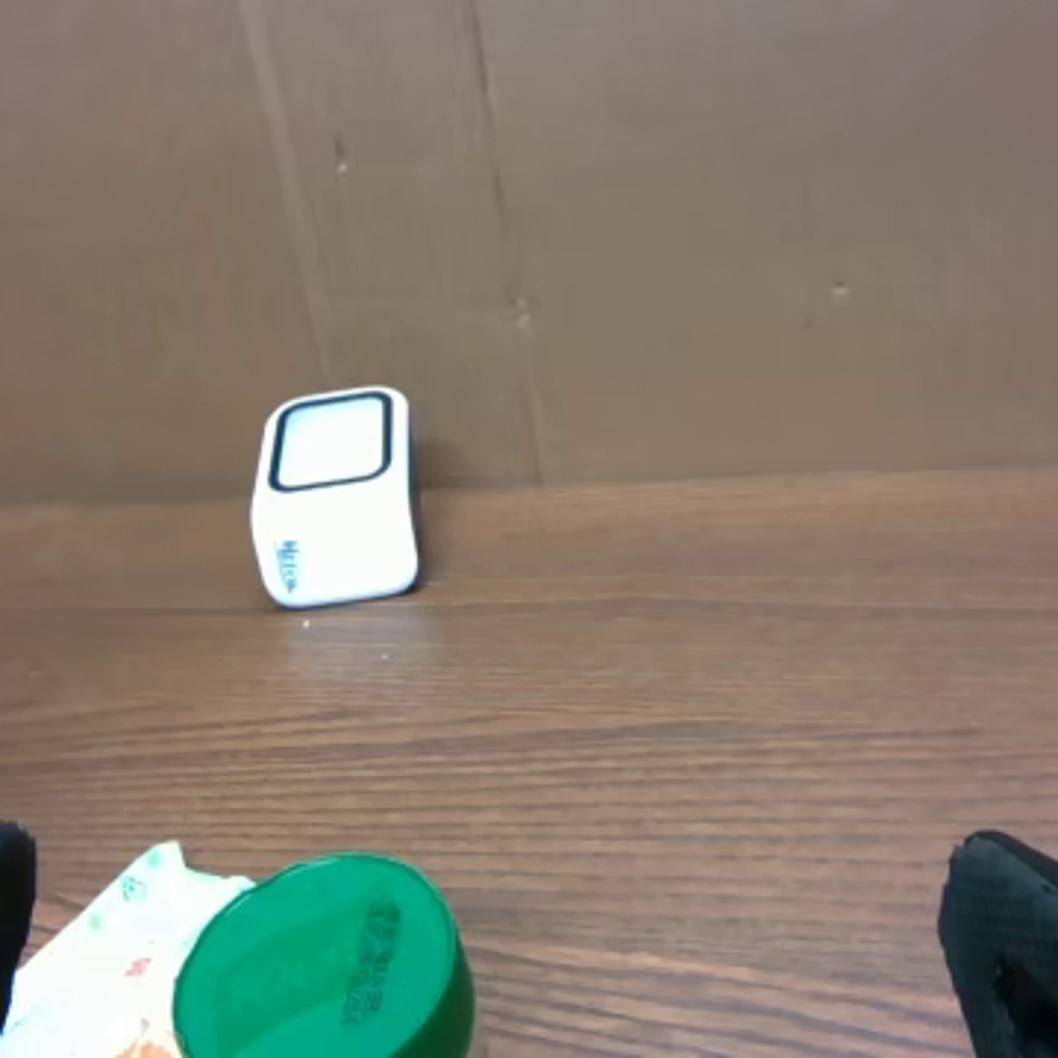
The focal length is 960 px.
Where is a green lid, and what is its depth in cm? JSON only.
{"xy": [327, 965], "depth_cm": 21.4}
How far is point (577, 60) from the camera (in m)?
0.54
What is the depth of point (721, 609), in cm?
47.5
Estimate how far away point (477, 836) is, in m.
0.36
